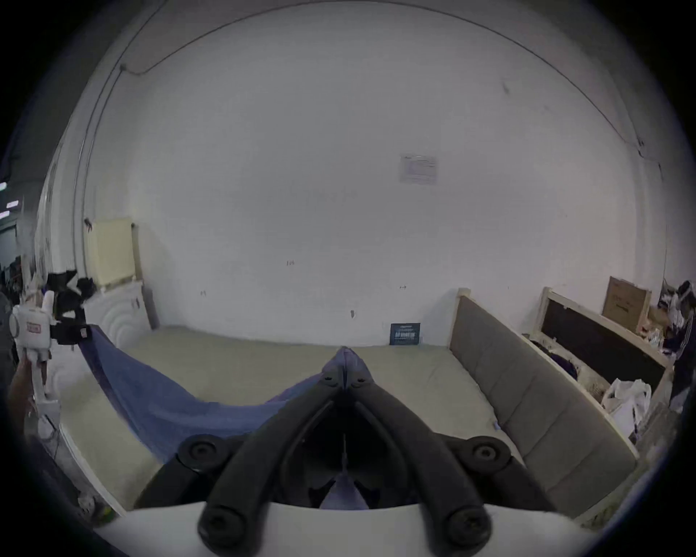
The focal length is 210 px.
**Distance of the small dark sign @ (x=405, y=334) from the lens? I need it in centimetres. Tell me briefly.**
Along the camera's viewing axis, the small dark sign @ (x=405, y=334) is 116.6 centimetres out.

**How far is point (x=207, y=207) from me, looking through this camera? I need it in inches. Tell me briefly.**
The distance between the lens and point (x=207, y=207) is 39.6 inches.

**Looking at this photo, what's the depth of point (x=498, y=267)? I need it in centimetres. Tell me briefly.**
The z-distance from the camera to point (x=498, y=267) is 108.9 centimetres.

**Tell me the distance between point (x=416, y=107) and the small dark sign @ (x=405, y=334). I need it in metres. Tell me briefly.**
The straight-line distance between point (x=416, y=107) and the small dark sign @ (x=405, y=334) is 1.370 metres.

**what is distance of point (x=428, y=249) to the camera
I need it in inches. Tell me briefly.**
The z-distance from the camera to point (x=428, y=249) is 42.1 inches.

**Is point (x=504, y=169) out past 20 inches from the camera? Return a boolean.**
true

